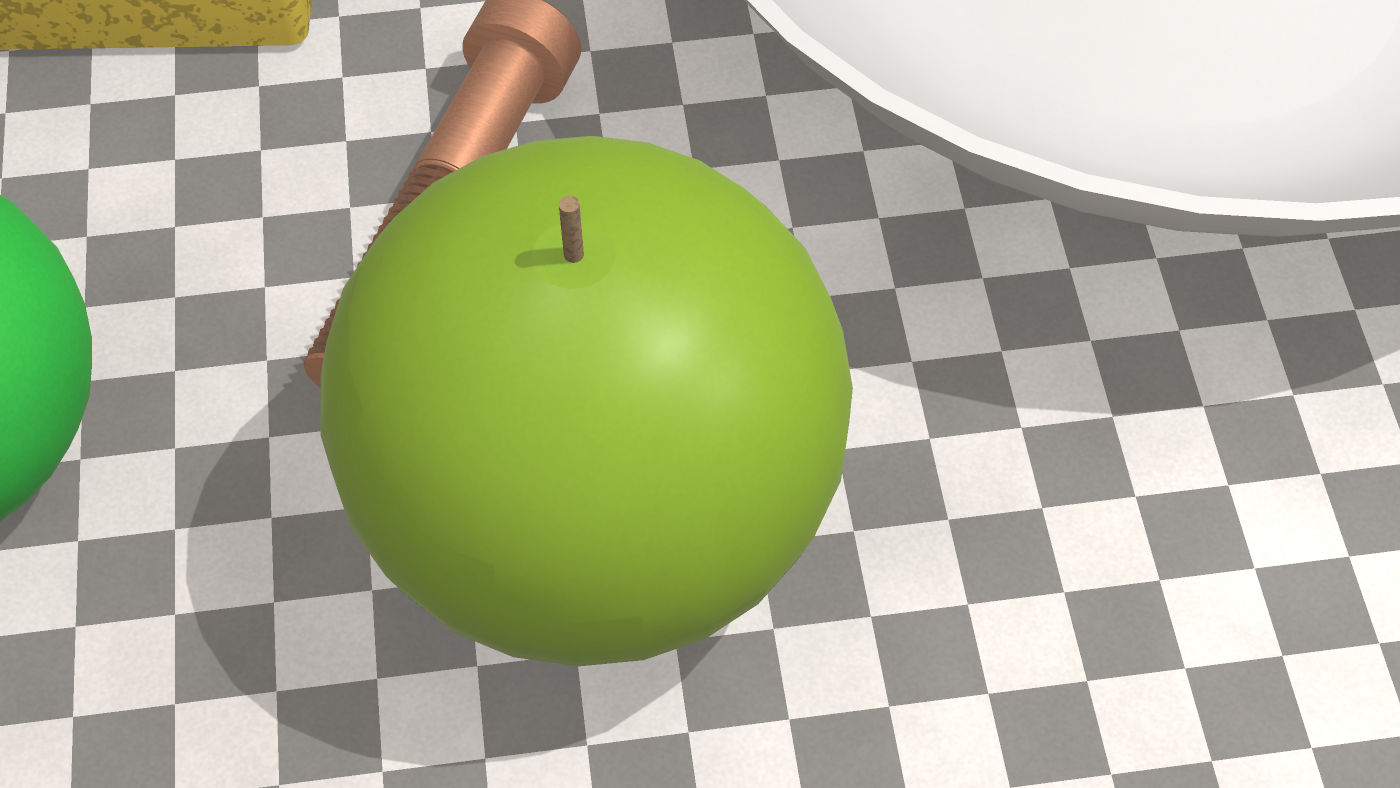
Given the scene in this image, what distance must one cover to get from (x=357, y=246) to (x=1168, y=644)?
0.471 ft

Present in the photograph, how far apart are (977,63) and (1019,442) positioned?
7.3 centimetres

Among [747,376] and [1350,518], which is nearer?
[747,376]

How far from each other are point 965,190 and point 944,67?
0.076 ft

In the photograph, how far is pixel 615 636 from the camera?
0.269 meters

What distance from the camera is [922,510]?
0.317 metres

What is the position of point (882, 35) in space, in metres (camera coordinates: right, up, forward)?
(0.031, 0.061, 0.355)

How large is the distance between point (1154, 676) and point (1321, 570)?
32mm

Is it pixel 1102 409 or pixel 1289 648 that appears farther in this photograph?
pixel 1102 409

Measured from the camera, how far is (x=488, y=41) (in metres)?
0.351

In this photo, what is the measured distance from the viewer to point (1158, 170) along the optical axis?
1.130ft

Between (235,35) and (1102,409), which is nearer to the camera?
(1102,409)

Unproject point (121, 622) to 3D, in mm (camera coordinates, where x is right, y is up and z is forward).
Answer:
(-85, -33, 307)

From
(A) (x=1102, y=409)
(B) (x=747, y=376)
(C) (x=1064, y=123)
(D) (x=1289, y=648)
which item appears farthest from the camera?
(C) (x=1064, y=123)

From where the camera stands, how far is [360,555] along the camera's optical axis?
0.313 metres

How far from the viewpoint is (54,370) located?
0.290 meters

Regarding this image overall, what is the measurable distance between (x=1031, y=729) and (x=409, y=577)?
91mm

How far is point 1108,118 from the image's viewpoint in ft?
1.157

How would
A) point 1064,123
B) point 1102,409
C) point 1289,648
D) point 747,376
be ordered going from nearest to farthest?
point 747,376 → point 1289,648 → point 1102,409 → point 1064,123

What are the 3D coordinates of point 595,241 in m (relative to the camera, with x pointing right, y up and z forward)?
(-0.013, 0.019, 0.261)

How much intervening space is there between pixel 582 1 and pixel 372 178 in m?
0.053

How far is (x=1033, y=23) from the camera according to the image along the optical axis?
36.5 centimetres

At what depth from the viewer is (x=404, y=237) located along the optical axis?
271mm
